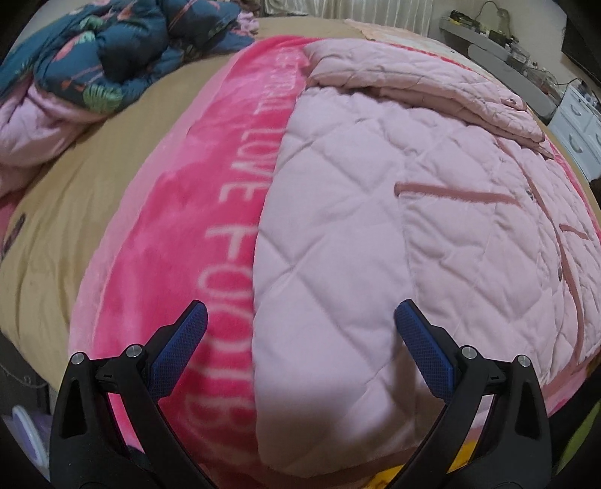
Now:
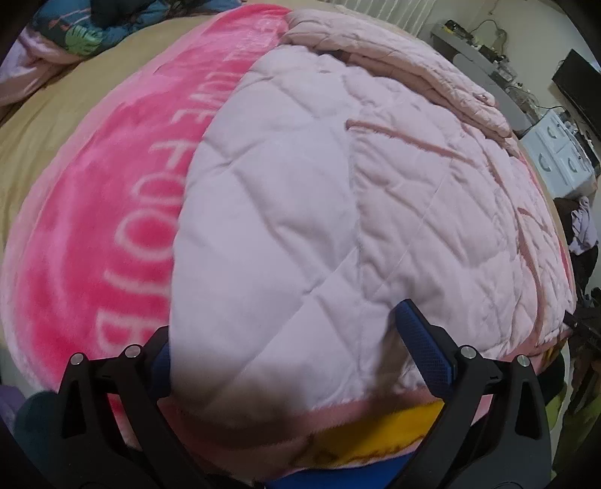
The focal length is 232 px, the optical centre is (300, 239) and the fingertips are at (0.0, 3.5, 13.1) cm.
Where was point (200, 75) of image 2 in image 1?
[236, 136]
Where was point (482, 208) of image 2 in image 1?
[526, 253]
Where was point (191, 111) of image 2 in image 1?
[237, 185]
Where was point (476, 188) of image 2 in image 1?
[521, 233]
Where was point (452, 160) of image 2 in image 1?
[496, 205]
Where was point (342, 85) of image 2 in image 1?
[382, 135]
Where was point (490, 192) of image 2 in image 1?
[533, 226]
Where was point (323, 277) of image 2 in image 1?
[386, 362]
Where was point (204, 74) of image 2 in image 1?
[239, 134]
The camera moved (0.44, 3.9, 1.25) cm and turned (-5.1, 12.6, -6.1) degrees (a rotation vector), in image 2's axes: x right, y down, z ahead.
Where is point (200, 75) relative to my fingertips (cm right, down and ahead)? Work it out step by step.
Same point in image 1: (236, 136)
Lens distortion: too large to triangulate
Depth ~ 19.9 cm
Right of the camera ~ -11.4 cm
Down from the camera ~ -18.9 cm
From the fingertips = (right, down, depth) - fingertips = (-11.4, -18.9, 19.9) - (0.0, 3.5, 13.1) = (-11.4, -22.4, 6.8) cm
Would the fingertips close on that exact spot? no
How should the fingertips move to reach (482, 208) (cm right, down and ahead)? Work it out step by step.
Same point in image 1: (526, 253)
Lens distortion: too large to triangulate
Depth ~ 13.6 cm
Right of the camera ~ 14.0 cm
Down from the camera ~ -2.4 cm
From the fingertips = (right, down, depth) - fingertips = (14.0, -2.4, 13.6) - (0.0, 3.5, 13.1) = (14.0, -5.9, 0.5) cm
Would the fingertips close on that exact spot? no
